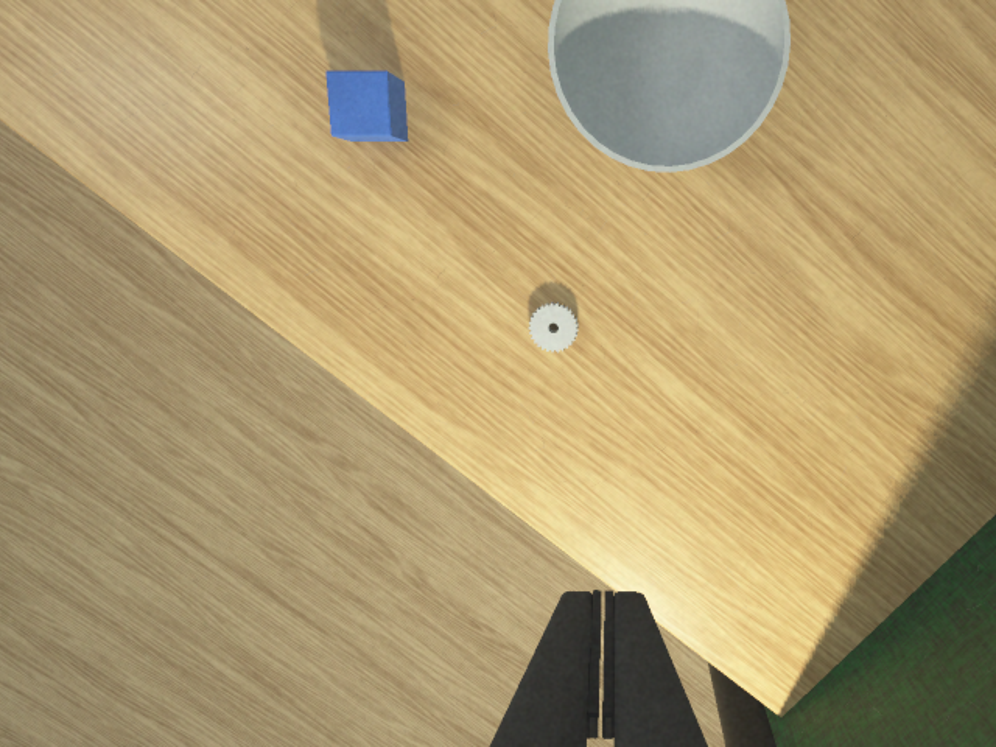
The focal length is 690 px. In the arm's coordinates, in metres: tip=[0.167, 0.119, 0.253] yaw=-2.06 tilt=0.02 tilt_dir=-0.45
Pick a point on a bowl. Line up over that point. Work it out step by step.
Bowl: at (668, 75)
Where the gripper would land: (609, 348)
Offset right in the picture ≈ 0.033 m
Offset up in the picture ≈ 0.160 m
Picture right, in the arm's axes = (cos(yaw), sin(yaw)) = (cos(-2.06), sin(-2.06)) = (-0.470, -0.883)
Picture up, in the arm's axes = (-sin(yaw), cos(yaw)) = (0.883, -0.470)
Move = offset right · picture right + offset up · picture up = 0.033 · (-0.470, -0.883) + 0.160 · (0.883, -0.470) = (0.126, -0.104) m
Goal = tip + move = (0.167, 0.119) + (0.126, -0.104) = (0.293, 0.015) m
Length of the move = √(0.126² + (-0.104)²) = 0.163 m
Lined up to begin with (within 0.02 m)? 0.163 ≥ 0.02, so no
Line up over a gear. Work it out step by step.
Gear: at (547, 333)
Where the gripper would land: (609, 348)
Offset right in the picture ≈ -0.039 m
Offset up in the picture ≈ 0.011 m
Picture right, in the arm's axes = (cos(yaw), sin(yaw)) = (cos(-2.06), sin(-2.06)) = (-0.470, -0.883)
Picture up, in the arm's axes = (-sin(yaw), cos(yaw)) = (0.883, -0.470)
Move = offset right · picture right + offset up · picture up = -0.039 · (-0.470, -0.883) + 0.011 · (0.883, -0.470) = (0.028, 0.029) m
Goal = tip + move = (0.167, 0.119) + (0.028, 0.029) = (0.195, 0.148) m
Length of the move = √(0.028² + 0.029²) = 0.040 m
Lined up to begin with (within 0.02 m)? 0.040 ≥ 0.02, so no
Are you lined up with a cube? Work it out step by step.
Cube: at (368, 106)
Where the gripper would land: (609, 348)
Offset right in the picture ≈ -0.131 m
Offset up in the picture ≈ 0.138 m
Picture right, in the arm's axes = (cos(yaw), sin(yaw)) = (cos(-2.06), sin(-2.06)) = (-0.470, -0.883)
Picture up, in the arm's axes = (-sin(yaw), cos(yaw)) = (0.883, -0.470)
Move = offset right · picture right + offset up · picture up = -0.131 · (-0.470, -0.883) + 0.138 · (0.883, -0.470) = (0.183, 0.051) m
Goal = tip + move = (0.167, 0.119) + (0.183, 0.051) = (0.350, 0.170) m
Length of the move = √(0.183² + 0.051²) = 0.190 m
Lined up (within 0.02 m)? 0.190 ≥ 0.02, so no
